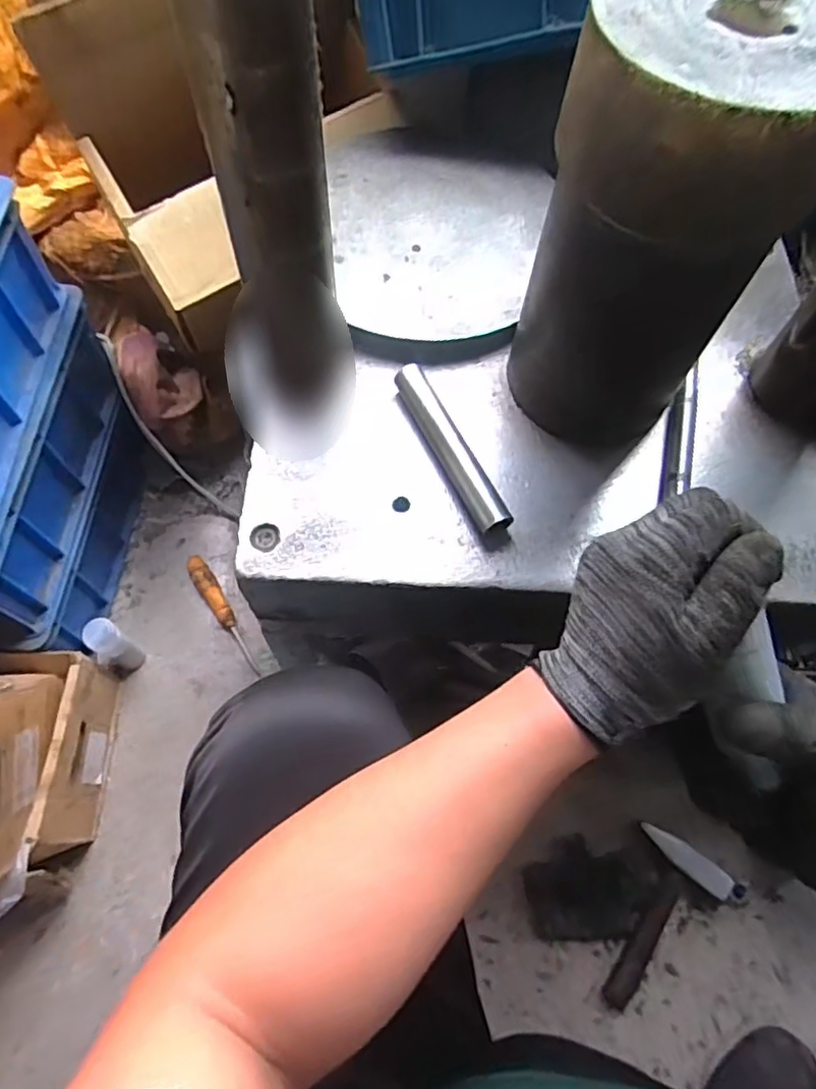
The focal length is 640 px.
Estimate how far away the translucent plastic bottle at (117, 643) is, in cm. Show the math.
Edge pixels: (86, 623), (136, 670)
Real size ~ 8.8 cm
Size in pixels = sqrt((136 - 86)**2 + (670 - 623)**2) = 69 px
Distance from the camera = focal length * real size / size in pixels = 640 * 8.8 / 69 = 81.6 cm
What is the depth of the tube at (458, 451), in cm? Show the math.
Edge pixels: (400, 369), (502, 531)
Real size ~ 14.3 cm
Size in pixels = sqrt((502 - 400)**2 + (531 - 369)**2) = 191 px
Distance from the camera = focal length * real size / size in pixels = 640 * 14.3 / 191 = 47.9 cm
